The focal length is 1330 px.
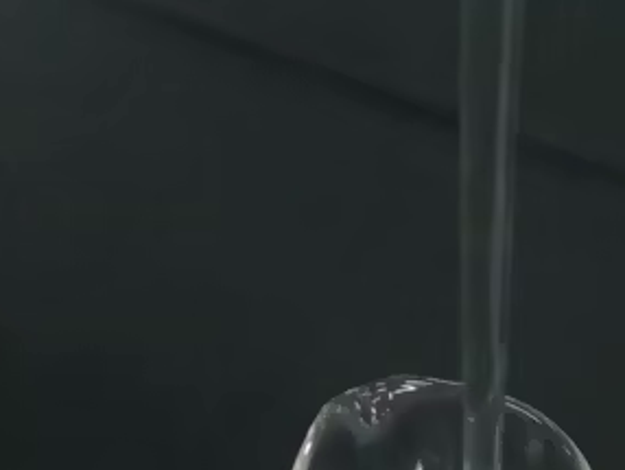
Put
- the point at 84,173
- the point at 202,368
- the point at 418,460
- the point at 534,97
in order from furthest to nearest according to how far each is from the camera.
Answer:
the point at 534,97 → the point at 84,173 → the point at 202,368 → the point at 418,460

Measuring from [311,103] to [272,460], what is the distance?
0.586 ft

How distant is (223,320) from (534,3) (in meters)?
0.229

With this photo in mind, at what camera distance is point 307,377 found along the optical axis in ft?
1.415

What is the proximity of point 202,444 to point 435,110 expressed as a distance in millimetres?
188

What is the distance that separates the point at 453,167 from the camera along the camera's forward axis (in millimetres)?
509

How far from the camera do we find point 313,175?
0.505 metres

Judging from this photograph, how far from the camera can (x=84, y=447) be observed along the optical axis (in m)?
0.410

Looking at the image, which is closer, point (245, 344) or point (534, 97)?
point (245, 344)

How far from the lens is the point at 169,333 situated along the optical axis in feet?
1.462

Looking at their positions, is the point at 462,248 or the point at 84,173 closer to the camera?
the point at 462,248

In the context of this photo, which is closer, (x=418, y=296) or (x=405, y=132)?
(x=418, y=296)

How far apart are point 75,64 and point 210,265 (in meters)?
0.132

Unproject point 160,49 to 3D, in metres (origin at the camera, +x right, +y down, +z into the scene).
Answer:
(-0.063, -0.077, 0.562)

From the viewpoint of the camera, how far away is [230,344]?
0.442 meters

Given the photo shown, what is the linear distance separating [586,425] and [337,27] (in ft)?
0.751

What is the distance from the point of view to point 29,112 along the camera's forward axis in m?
0.531

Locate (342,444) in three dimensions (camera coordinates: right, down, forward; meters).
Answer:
(0.007, 0.048, 0.303)

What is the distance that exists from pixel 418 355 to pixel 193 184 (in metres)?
0.117

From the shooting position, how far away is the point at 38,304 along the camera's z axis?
454mm

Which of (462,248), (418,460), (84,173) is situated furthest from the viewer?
(84,173)

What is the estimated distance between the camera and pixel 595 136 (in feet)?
1.713

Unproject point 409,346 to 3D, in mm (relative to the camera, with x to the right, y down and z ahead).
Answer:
(32, 37, 442)
